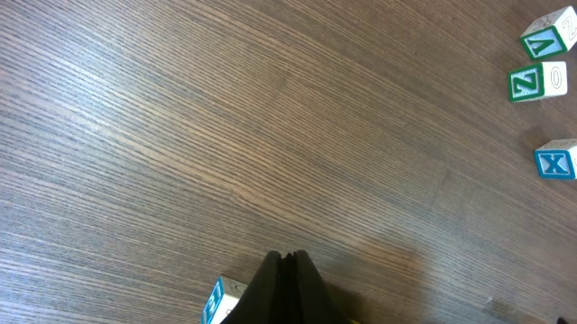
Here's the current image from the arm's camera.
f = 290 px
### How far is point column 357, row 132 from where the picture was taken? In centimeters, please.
Close to 23.0 cm.

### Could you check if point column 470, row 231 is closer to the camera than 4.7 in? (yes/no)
no

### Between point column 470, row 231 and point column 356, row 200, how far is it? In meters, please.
Looks like 0.124 m.

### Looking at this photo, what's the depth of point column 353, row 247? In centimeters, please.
Close to 23.0 cm.

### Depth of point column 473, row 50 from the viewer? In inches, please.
It's 10.4 in away.

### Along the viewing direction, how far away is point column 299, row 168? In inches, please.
Close to 8.5 in.

